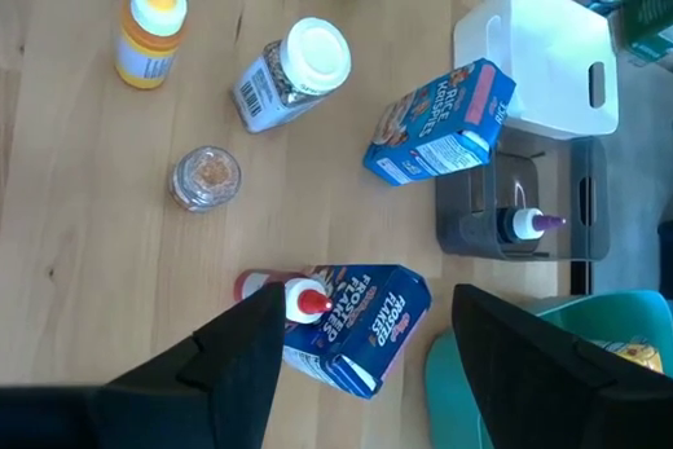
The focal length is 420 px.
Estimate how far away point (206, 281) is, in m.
0.32
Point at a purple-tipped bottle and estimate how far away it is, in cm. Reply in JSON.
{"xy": [524, 224], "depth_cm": 37.2}
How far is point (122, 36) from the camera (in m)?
0.25
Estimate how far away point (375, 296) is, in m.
0.26
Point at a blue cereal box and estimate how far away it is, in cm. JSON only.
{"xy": [438, 127], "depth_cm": 32.5}
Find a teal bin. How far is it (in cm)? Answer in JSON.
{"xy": [628, 316], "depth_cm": 47.2}
